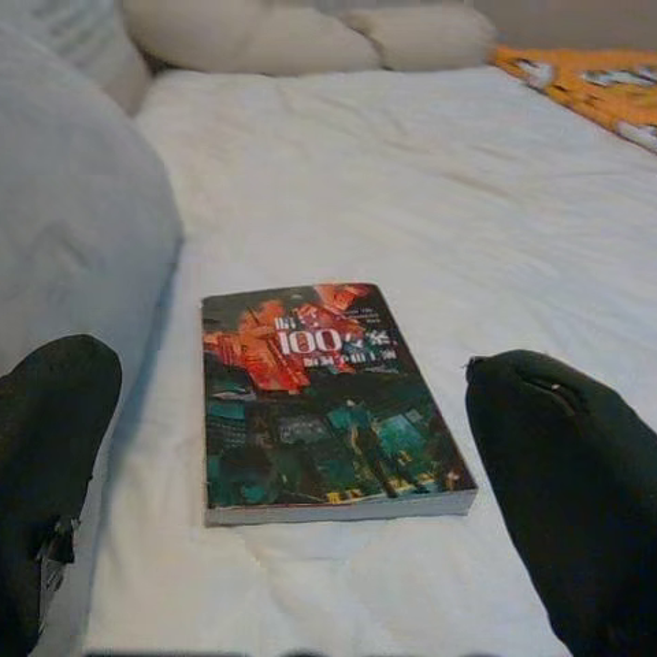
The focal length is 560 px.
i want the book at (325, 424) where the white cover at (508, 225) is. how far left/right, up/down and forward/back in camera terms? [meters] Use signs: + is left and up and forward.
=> -0.224, 0.166, 0.246
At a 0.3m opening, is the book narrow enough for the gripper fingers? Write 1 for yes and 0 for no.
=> 1
